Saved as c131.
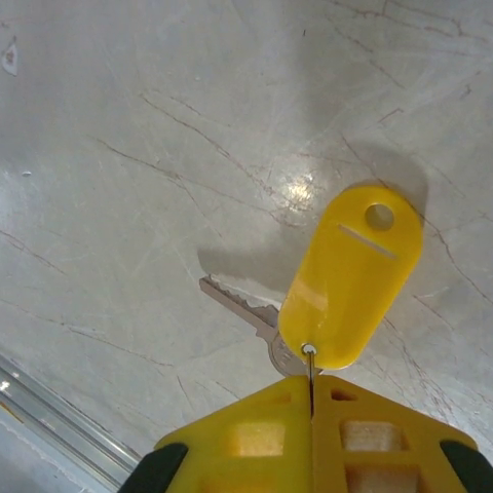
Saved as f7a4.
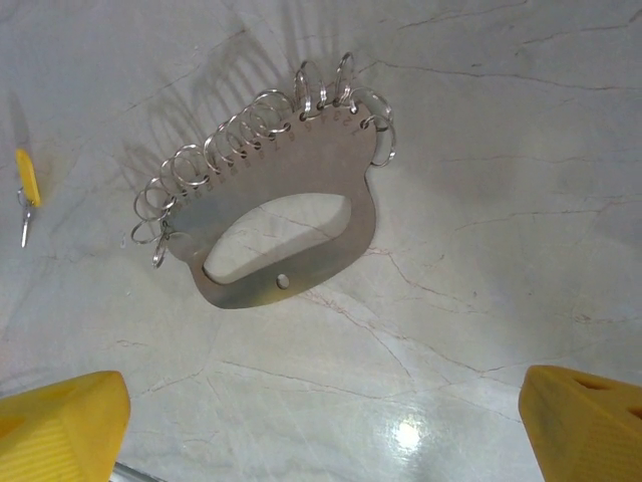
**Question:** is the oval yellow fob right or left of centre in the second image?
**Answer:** Left

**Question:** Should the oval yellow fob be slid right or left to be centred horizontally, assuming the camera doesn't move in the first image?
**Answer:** Left

